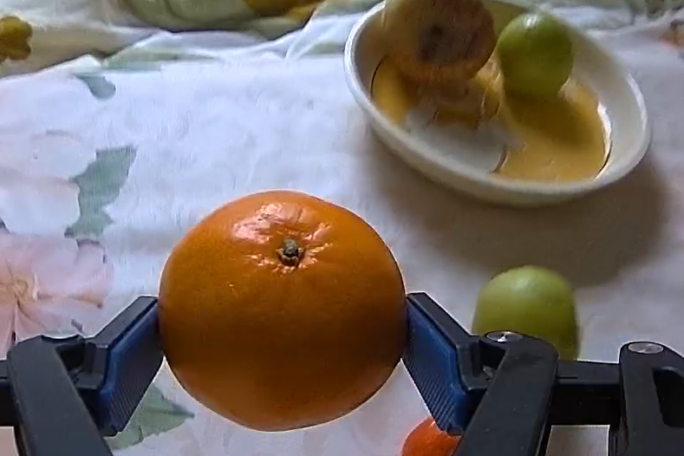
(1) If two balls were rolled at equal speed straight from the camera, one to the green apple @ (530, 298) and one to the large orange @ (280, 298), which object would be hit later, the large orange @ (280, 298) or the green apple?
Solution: the green apple
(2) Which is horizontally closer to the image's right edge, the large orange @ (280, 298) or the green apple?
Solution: the green apple
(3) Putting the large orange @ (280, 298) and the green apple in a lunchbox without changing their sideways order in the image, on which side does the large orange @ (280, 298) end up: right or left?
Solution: left
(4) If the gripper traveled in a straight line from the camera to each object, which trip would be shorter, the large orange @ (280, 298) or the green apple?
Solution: the large orange
